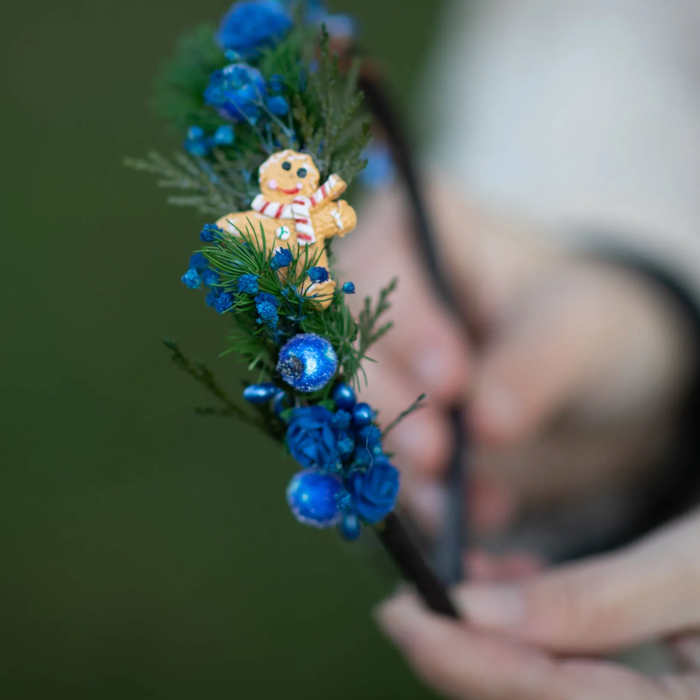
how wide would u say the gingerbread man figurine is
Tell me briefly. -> About 2.9 centimeters.
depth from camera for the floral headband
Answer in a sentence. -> Its depth is about 27.8 centimeters.
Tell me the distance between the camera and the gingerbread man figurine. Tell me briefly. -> Around 28.1 centimeters.
